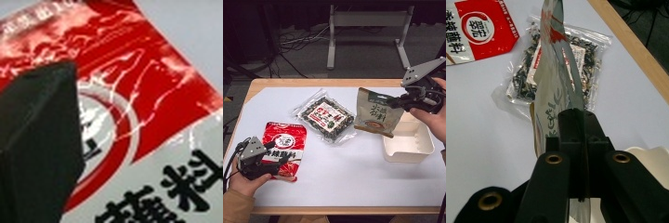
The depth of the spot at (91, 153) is 20.3 centimeters.
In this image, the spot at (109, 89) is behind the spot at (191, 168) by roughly 3.4 centimeters.
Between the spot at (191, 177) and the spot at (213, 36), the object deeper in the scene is the spot at (213, 36).
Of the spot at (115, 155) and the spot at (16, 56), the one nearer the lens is the spot at (115, 155).
